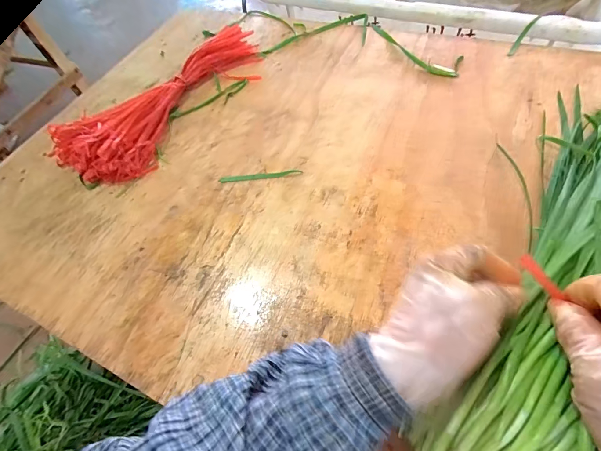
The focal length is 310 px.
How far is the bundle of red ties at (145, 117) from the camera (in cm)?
44.7
